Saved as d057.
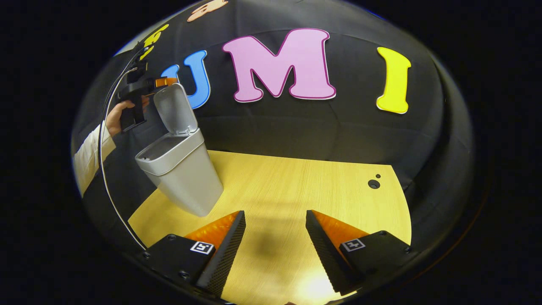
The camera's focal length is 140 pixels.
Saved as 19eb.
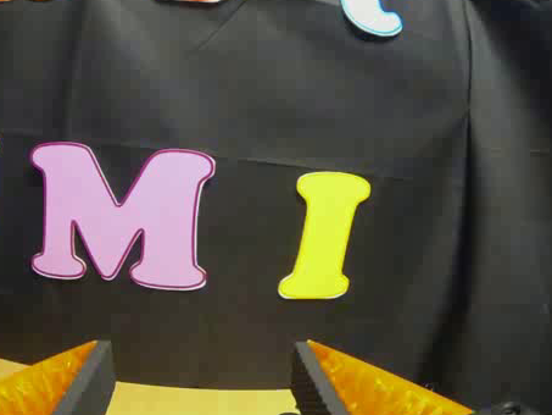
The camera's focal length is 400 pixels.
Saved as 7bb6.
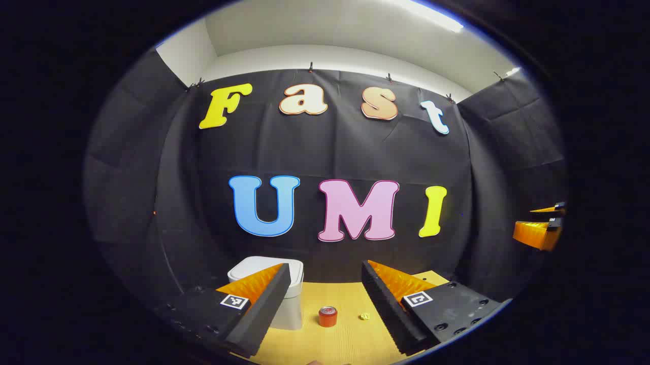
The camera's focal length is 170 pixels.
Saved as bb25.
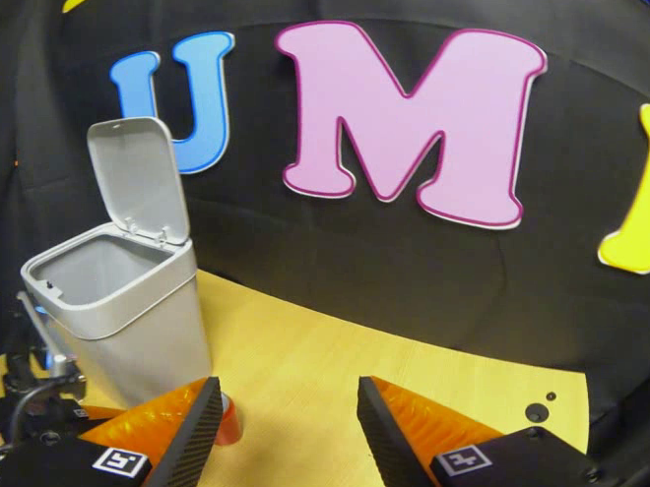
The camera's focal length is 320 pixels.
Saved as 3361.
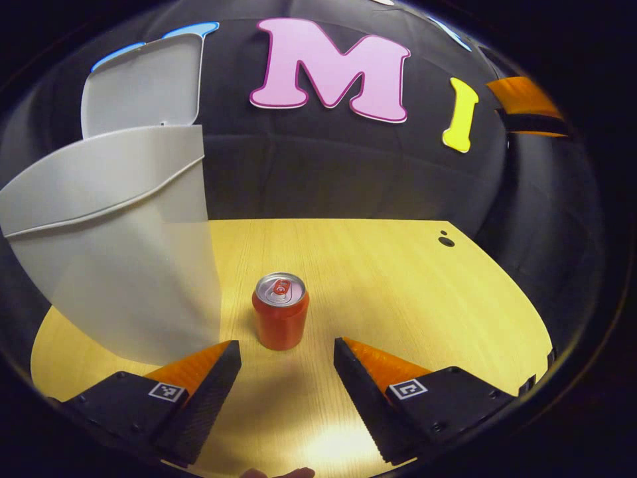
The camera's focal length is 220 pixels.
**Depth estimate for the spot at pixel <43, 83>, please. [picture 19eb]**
61.9 centimeters

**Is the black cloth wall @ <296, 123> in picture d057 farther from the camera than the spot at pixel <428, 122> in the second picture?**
no

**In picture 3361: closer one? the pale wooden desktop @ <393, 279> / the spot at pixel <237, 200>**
the pale wooden desktop @ <393, 279>

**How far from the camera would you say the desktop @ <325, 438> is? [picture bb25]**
39.4 centimeters

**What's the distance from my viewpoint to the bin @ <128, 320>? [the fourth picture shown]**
29.0 centimeters

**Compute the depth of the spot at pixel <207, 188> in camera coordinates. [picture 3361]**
46.9 centimeters

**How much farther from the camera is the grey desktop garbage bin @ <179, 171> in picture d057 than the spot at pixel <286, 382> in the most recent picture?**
8.6 centimeters

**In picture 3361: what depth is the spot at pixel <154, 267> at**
11.4 centimeters

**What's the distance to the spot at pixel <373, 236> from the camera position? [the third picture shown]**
69.5 centimeters

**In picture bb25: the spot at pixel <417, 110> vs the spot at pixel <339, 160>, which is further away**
the spot at pixel <339, 160>

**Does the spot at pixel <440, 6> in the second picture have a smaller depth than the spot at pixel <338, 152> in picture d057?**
no

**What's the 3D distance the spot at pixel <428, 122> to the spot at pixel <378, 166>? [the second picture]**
18.1 centimeters

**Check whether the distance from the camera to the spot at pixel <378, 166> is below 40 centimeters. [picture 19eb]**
no

